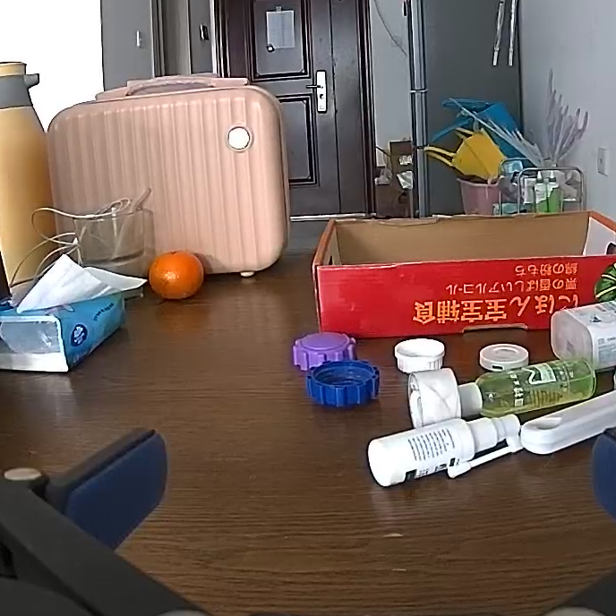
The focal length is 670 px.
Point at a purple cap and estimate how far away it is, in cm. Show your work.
Pixel: (318, 349)
Opposite edges: (291, 357), (354, 340)
Apparent size = sqrt((354 - 291)^2 + (357 - 340)^2) = 65 px
Physical size ≈ 5.5 cm
Depth = focal length * physical size / apparent size = 670 * 5.5 / 65 = 56.7 cm
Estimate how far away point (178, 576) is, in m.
0.303
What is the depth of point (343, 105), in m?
5.036
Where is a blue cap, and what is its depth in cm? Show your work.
Pixel: (352, 381)
Opposite edges: (306, 383), (379, 383)
Apparent size = 379 - 306 = 73 px
Physical size ≈ 5.3 cm
Depth = focal length * physical size / apparent size = 670 * 5.3 / 73 = 48.6 cm
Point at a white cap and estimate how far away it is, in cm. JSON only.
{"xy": [412, 349], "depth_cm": 55.0}
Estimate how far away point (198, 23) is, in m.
4.407
